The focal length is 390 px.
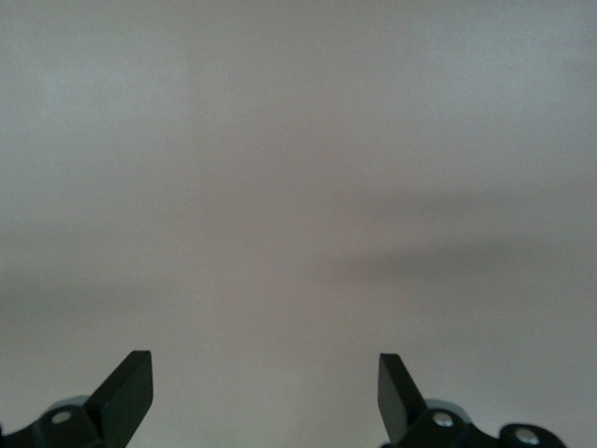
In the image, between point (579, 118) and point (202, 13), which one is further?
point (579, 118)

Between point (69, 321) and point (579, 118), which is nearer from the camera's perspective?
point (579, 118)

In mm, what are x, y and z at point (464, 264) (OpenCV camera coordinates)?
(227, 56, 535)

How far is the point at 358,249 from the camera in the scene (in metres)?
0.523

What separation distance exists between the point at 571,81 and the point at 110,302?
0.662m

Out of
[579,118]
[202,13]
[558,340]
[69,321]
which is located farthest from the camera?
[558,340]

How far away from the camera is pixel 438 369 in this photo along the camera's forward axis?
57.2 centimetres

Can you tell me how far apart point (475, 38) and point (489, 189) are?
0.188 meters

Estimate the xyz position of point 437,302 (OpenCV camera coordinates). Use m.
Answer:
(0.196, 0.111, 0.547)

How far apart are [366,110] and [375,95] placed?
0.021 m

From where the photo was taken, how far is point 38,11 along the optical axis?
43.6 centimetres

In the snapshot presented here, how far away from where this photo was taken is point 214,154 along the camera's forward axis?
485mm

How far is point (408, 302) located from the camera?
1.788ft

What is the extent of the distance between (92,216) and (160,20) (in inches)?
10.04

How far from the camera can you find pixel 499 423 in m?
0.597

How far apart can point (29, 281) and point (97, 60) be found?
303 millimetres

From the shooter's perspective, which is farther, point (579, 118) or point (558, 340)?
point (558, 340)

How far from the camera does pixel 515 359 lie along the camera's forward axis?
57.3 centimetres

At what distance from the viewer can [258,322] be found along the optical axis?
54.3cm

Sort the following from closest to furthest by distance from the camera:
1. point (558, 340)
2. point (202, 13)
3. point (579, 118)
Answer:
1. point (202, 13)
2. point (579, 118)
3. point (558, 340)

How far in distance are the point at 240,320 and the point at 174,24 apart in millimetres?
385

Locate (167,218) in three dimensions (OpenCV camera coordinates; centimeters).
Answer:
(-17.1, -0.7, 50.2)

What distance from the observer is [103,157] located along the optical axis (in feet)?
1.572
